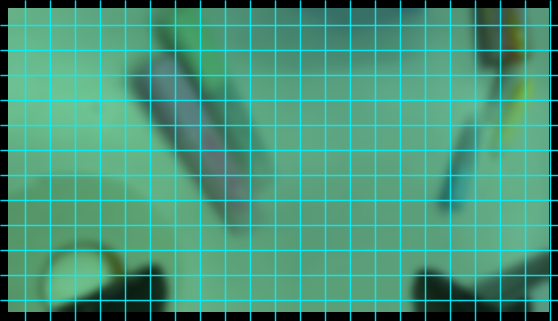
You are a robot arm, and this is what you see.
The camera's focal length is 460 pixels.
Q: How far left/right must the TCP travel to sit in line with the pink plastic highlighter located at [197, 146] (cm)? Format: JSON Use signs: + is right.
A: {"right_cm": -5.7}
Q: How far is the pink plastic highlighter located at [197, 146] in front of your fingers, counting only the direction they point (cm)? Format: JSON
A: {"answer_cm": 12.2}
